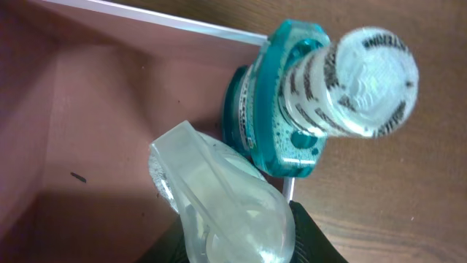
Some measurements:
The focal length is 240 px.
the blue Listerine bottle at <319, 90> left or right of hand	right
